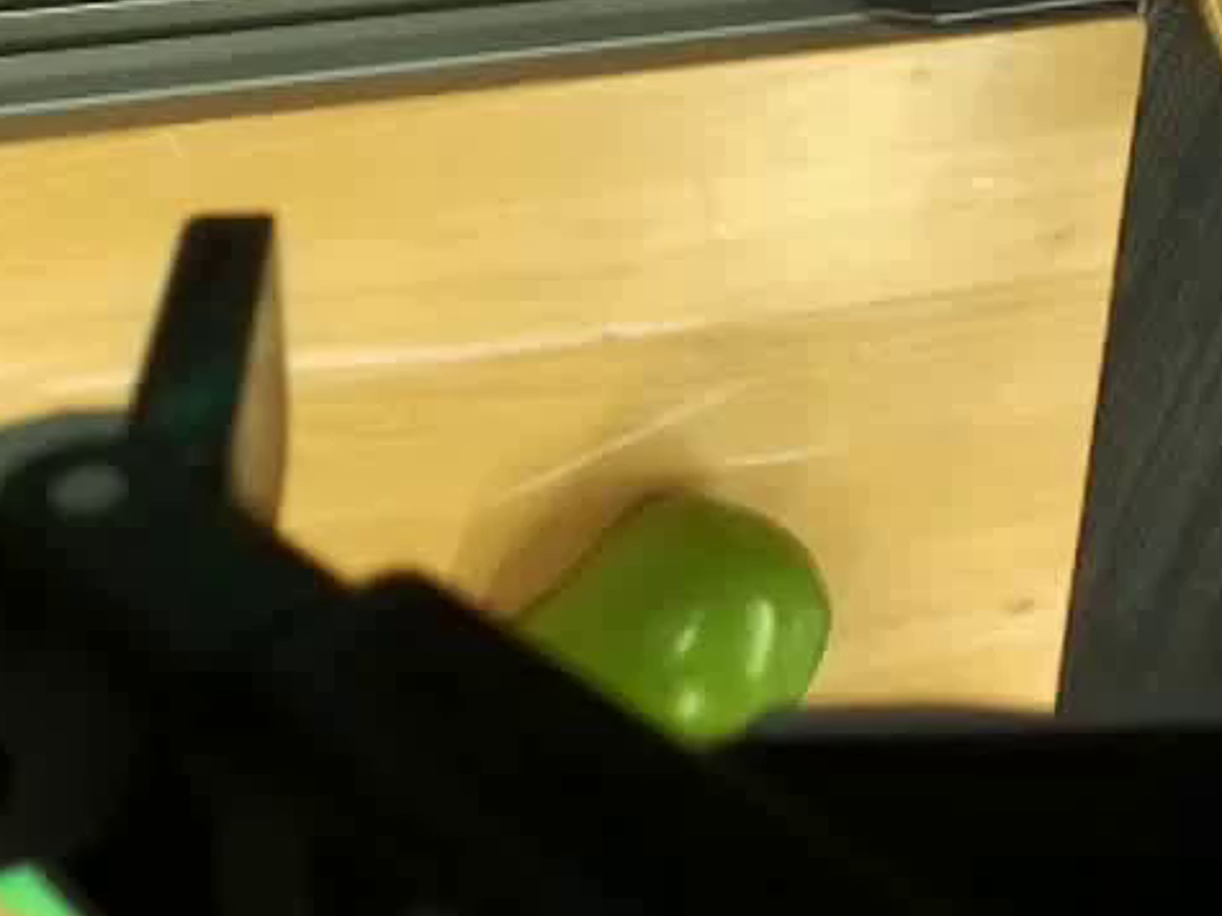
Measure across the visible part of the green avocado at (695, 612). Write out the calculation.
Real span ≈ 6.6 cm
Edges: (592, 545), (806, 684)
Apparent span = √((806 − 592)² + (684 − 545)²) = 255 px
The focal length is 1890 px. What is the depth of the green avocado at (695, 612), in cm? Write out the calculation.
Depth = focal length × real span ÷ apparent span = 1890 × 6.6 ÷ 255 = 48.9 cm
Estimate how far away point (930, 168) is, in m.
0.496
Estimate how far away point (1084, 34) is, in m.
0.498
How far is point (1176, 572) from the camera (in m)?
1.777
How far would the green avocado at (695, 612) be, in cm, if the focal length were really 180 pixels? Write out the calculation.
Depth = focal length × real span ÷ apparent span = 180 × 6.6 ÷ 255 = 4.7 cm
